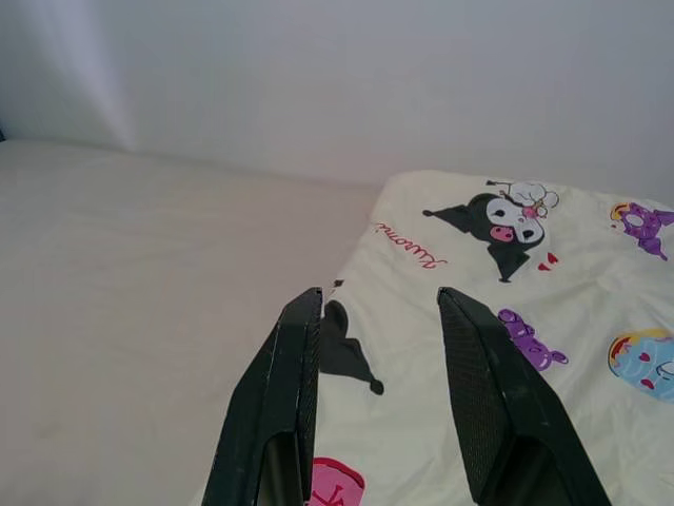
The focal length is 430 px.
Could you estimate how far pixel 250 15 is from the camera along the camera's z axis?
34.56 inches

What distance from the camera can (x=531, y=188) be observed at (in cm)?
80.9

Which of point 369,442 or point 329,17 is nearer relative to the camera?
point 369,442

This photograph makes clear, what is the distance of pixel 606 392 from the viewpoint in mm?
493

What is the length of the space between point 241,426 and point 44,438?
24.02 inches

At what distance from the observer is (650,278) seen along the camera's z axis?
2.160ft

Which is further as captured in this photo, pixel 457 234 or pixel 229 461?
pixel 457 234

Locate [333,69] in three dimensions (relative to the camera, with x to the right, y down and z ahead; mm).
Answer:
(-7, -376, 894)

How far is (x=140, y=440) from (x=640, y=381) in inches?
24.14

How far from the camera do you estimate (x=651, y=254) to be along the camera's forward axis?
697 millimetres

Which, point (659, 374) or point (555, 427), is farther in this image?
point (659, 374)

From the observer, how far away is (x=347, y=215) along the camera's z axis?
35.75 inches

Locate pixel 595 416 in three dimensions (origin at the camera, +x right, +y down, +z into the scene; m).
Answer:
(0.289, 0.189, 0.468)

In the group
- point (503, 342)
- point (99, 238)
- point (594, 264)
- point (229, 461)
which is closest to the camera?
point (229, 461)

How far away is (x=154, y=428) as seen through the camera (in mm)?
529

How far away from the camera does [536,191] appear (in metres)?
0.80

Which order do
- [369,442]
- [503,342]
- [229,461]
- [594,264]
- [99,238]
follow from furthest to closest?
[99,238] > [594,264] > [369,442] > [503,342] > [229,461]

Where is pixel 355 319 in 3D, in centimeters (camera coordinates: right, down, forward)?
(2.6, 10.0, 58.9)

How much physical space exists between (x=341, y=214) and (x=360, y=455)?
1.834ft

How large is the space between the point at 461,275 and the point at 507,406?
0.62 metres

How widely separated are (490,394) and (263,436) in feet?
0.13

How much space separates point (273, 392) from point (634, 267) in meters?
0.78

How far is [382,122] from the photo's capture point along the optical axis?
0.93 m
